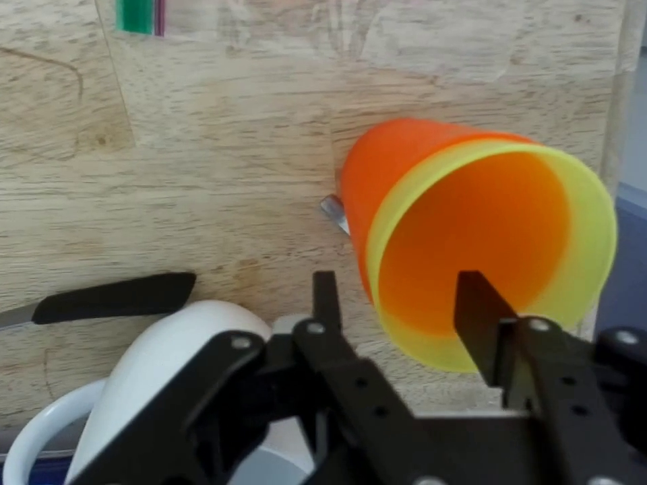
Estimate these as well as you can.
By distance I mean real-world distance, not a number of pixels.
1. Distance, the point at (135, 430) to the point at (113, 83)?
Around 16.5 centimetres
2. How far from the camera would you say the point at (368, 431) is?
Around 8.2 centimetres
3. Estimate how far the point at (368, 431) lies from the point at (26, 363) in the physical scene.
Around 24.1 centimetres
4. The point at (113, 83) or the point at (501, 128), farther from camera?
The point at (501, 128)
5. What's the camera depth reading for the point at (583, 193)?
Around 14.5 centimetres
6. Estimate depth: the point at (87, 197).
Around 22.5 centimetres
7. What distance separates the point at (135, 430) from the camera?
Around 8.9 centimetres
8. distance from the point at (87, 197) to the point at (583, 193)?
Around 20.0 centimetres
